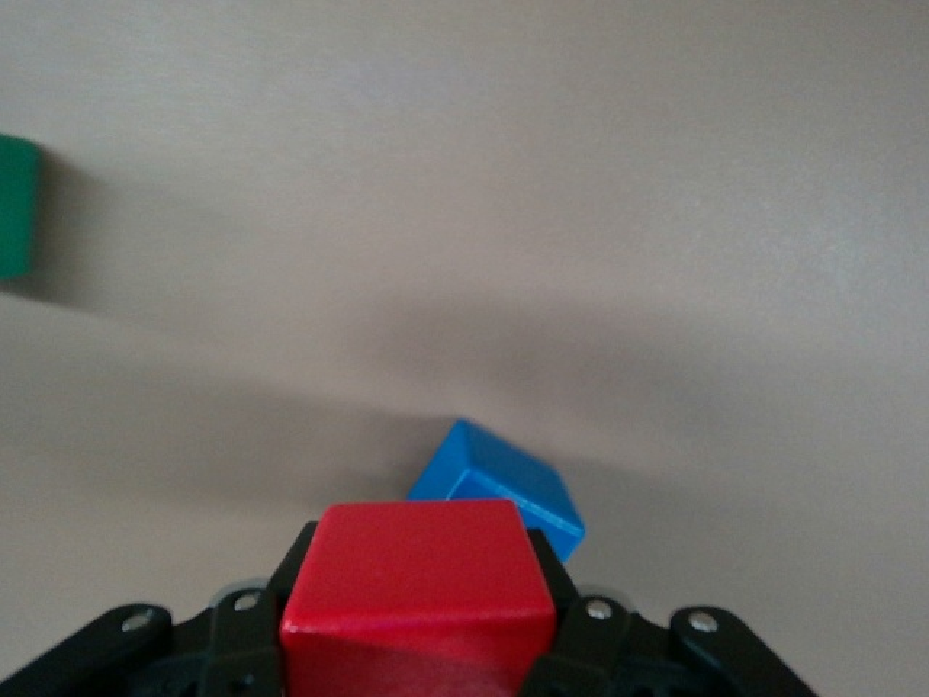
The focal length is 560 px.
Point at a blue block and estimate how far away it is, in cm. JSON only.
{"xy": [475, 465], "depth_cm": 18.7}
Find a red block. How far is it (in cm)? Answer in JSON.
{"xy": [421, 598], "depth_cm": 10.8}
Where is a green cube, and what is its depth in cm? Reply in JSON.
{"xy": [15, 211], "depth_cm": 19.3}
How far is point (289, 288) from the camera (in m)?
0.212
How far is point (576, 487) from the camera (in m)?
0.238
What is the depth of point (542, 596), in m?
0.110
